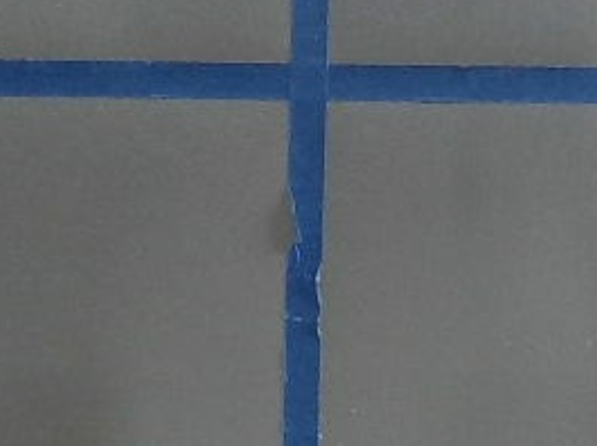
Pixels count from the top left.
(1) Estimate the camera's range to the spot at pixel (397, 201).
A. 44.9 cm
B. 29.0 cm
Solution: B
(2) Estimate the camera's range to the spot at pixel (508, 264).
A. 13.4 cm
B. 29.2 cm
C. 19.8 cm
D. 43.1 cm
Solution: B
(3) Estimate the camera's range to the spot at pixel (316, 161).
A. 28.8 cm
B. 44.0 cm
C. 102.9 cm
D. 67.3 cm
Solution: A
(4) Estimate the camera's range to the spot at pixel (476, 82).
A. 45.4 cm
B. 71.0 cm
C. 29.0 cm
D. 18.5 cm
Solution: C
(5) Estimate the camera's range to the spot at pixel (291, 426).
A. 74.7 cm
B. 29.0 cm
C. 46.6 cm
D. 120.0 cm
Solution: B
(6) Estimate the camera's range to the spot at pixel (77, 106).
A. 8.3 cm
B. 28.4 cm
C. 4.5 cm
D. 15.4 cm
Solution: B
